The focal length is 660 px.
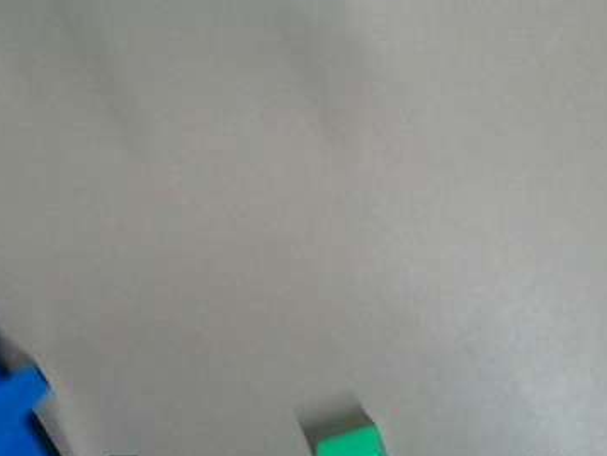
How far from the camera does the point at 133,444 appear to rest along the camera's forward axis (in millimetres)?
386

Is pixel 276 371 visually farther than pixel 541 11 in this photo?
Yes

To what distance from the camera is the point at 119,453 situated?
0.387 meters

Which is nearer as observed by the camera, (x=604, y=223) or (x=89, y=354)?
(x=604, y=223)

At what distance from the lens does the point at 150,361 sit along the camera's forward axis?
0.375 metres

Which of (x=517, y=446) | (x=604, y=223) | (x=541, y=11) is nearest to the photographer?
(x=541, y=11)

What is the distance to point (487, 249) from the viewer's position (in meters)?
0.355

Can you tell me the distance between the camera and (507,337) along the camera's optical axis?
1.191ft

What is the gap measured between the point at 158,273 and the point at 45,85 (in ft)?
0.361

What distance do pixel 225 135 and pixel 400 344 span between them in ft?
0.487

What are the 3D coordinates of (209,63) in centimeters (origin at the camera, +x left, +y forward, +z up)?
(4.6, 34.0, 8.2)

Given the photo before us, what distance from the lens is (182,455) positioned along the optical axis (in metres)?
0.387

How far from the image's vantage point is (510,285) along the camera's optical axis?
35.7cm

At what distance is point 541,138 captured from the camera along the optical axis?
1.115ft

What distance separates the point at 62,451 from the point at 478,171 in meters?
0.282

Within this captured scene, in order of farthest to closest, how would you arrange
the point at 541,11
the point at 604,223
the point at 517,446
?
1. the point at 517,446
2. the point at 604,223
3. the point at 541,11

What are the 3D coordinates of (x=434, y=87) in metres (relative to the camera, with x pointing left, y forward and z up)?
(-0.068, 0.337, 0.072)

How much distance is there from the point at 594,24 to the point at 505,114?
6.2cm

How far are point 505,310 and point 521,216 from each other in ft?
0.176

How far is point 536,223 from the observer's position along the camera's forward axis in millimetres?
350

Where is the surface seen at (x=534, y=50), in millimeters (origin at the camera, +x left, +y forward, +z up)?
(-119, 329, 91)

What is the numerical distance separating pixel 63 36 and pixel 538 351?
0.302 metres

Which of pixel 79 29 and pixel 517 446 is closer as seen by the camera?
pixel 79 29
